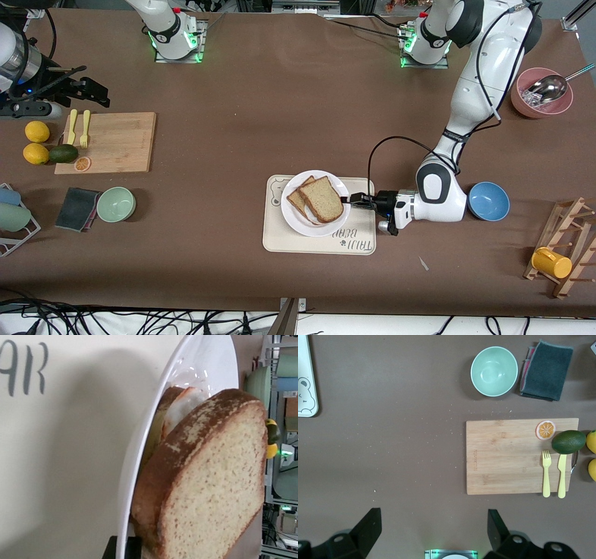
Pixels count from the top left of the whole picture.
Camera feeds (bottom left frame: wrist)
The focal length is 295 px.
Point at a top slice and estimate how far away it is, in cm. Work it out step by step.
Position in the image: (211, 485)
Edges: (155, 558), (260, 401)
Apparent size = √((260 - 155)² + (558 - 401)²) = 189 px
Physical size ≈ 9.8 cm
Distance from the camera = focal length × physical size / apparent size = 295 × 9.8 / 189 = 15.3 cm
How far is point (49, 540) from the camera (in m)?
0.187
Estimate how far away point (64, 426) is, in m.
0.193
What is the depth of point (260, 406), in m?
0.161
